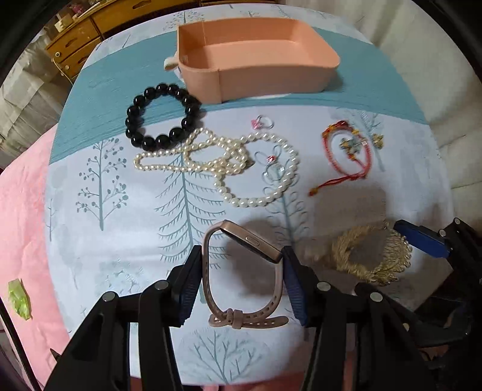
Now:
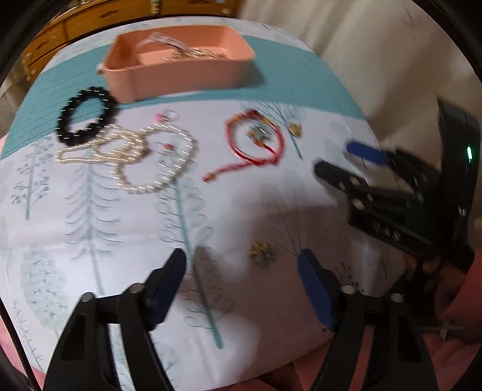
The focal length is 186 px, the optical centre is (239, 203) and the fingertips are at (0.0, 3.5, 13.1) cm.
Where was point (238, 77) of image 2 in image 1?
[324, 81]
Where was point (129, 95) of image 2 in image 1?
[216, 97]
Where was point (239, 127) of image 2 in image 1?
[333, 139]
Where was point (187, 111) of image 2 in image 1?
[279, 118]
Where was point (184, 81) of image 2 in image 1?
[274, 85]
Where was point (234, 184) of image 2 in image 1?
[334, 199]
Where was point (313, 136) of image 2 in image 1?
[391, 147]
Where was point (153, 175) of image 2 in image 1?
[261, 189]
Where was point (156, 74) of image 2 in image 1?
[245, 76]
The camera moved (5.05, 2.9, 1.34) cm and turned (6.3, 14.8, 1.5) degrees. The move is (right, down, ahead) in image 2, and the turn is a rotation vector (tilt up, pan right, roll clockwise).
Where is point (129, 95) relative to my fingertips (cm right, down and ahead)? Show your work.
Same point in image 1: (216, 97)
Lens distortion: too large to triangulate
Depth by eye ≈ 15.0 cm
Right of the camera ≈ -12.0 cm
Down from the camera ≈ -11.8 cm
From the fingertips = (right, down, depth) - fingertips = (-12.0, -11.8, 15.0) - (0.0, 3.5, 13.1) = (-12.0, -15.3, 1.9) cm
Would closing now pinch that exact spot? no
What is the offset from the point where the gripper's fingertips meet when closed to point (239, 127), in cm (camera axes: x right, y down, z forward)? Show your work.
Same point in image 1: (333, 139)
Lens distortion: too large to triangulate
Depth by eye ≈ 18.2 cm
Right of the camera ≈ -0.1 cm
Down from the camera ≈ -8.0 cm
From the fingertips = (right, down, depth) - fingertips = (-0.1, -8.0, 18.2) - (0.0, 3.5, 13.1) = (-0.1, -11.5, 5.1) cm
Would closing now pinch that exact spot? no
